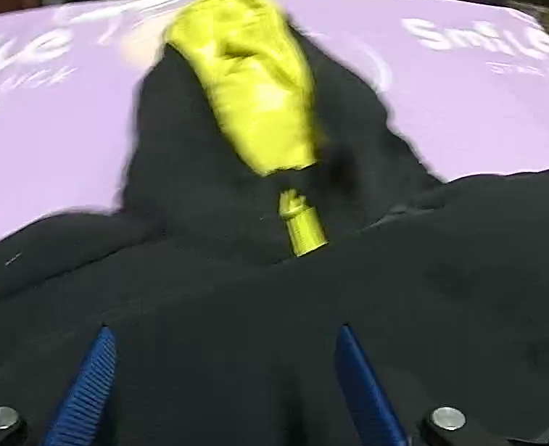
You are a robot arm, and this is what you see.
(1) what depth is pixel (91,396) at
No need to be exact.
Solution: ~9 cm
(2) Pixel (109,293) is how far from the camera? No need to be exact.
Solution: ~20 cm
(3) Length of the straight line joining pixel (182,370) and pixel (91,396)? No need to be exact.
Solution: ~9 cm
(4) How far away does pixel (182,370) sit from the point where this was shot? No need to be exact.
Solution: ~18 cm
